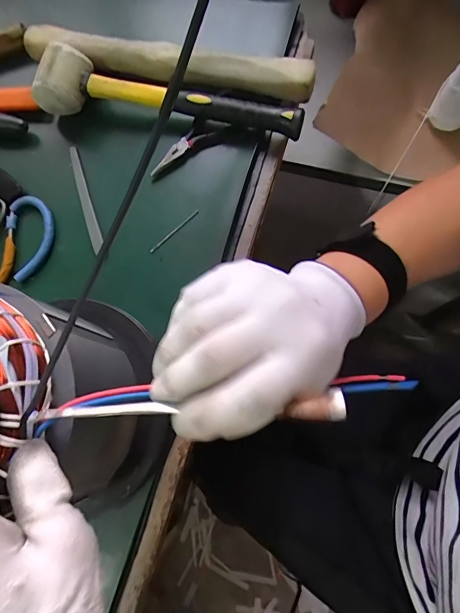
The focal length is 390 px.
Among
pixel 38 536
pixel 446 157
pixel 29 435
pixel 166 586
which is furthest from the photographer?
pixel 166 586

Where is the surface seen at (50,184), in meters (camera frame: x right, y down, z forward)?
(-0.213, -0.145, 0.465)

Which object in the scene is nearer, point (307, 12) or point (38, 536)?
point (38, 536)

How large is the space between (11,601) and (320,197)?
0.613 m

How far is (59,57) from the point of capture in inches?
15.65

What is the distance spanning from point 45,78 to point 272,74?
0.756 feet

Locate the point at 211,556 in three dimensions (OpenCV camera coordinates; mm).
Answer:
(-51, 672, 1050)

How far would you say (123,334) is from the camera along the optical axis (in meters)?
0.365

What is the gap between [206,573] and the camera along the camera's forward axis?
1.036 metres

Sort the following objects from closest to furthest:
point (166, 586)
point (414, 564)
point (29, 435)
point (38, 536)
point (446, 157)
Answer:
point (38, 536) → point (29, 435) → point (414, 564) → point (446, 157) → point (166, 586)

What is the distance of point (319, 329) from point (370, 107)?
635 mm

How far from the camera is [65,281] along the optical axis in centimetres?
38.3

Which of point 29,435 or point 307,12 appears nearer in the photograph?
point 29,435

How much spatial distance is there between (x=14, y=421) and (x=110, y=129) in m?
0.386

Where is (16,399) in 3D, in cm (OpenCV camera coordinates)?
(-10.3, 4.5, 19.0)

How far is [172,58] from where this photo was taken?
413 mm

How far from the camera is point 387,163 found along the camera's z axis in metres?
0.804

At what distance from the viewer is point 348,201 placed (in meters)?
0.626

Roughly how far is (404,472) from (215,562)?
838mm

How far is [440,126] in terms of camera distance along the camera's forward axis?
0.599 meters

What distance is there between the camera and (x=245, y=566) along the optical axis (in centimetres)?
104.3

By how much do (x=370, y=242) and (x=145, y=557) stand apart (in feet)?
1.038

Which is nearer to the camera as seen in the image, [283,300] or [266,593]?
[283,300]
